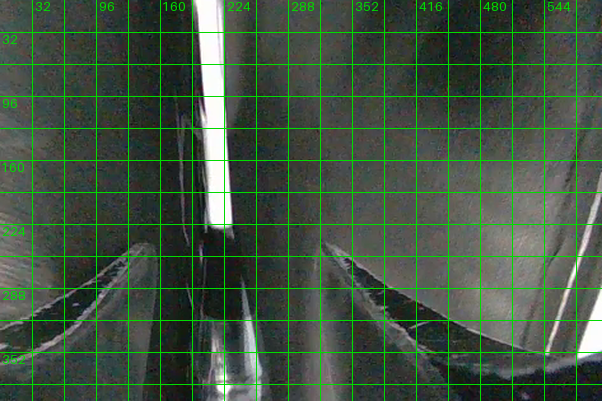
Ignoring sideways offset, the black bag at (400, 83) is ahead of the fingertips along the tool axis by 0.07m.
